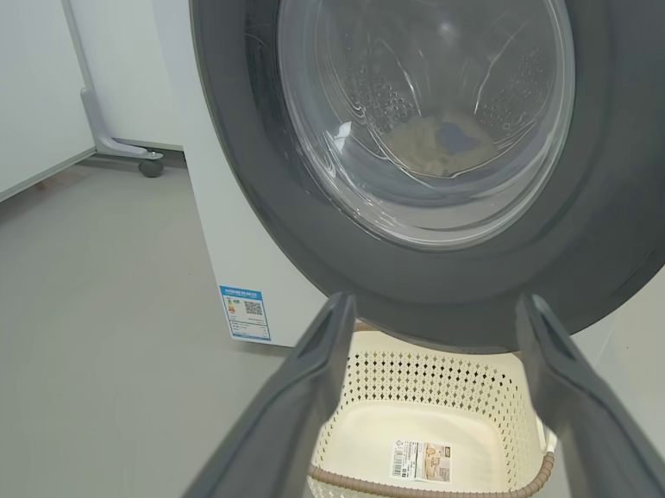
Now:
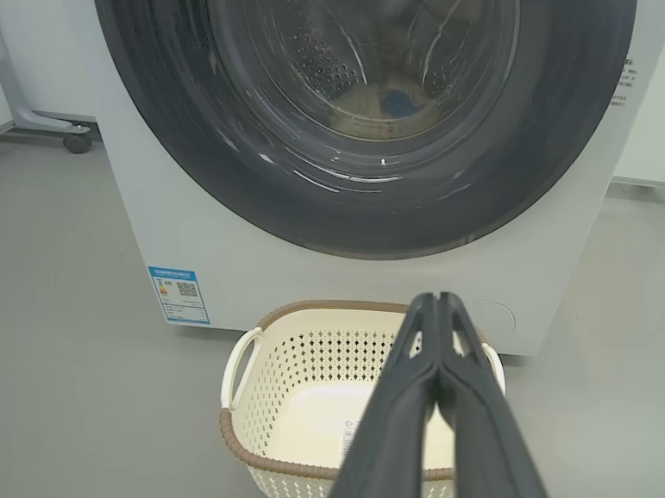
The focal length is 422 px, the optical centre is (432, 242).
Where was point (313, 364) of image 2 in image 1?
[366, 384]
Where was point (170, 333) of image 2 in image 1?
[234, 348]
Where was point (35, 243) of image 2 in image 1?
[114, 259]
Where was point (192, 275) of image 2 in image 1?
[259, 295]
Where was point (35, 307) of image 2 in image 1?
[113, 319]
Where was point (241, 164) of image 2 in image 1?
[310, 195]
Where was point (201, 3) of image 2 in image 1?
[281, 51]
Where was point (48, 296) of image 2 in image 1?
[125, 309]
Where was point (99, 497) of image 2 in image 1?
out of view
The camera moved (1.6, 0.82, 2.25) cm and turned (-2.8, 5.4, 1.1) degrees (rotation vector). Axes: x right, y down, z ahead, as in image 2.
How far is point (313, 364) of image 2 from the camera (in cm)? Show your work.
Same point in image 1: (366, 384)
Lens distortion: small
Without the rotation = (366, 384) rotated by (2.8, -5.4, -1.1) degrees = (328, 365)
Parallax in x = 328 - 313 = 15 px
Pixels from centre = 328 - 432 = -104 px
Depth = (focal length × move right - pixels from centre × move ahead) / parallax = (422 × 1.6 - (-104) × 2.25) / 15 = (675.2 - (-234)) / 15 = 909.2 / 15 = 60.6 cm
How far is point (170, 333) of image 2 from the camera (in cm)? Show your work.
Same point in image 1: (234, 348)
Lens distortion: small
Without the rotation = (234, 348) rotated by (2.8, -5.4, -1.1) degrees = (188, 335)
Parallax in x = 188 - 170 = 18 px
Pixels from centre = 188 - 432 = -244 px
Depth = (focal length × move right - pixels from centre × move ahead) / parallax = (422 × 1.6 - (-244) × 2.25) / 18 = (675.2 - (-549)) / 18 = 1224.2 / 18 = 68.0 cm
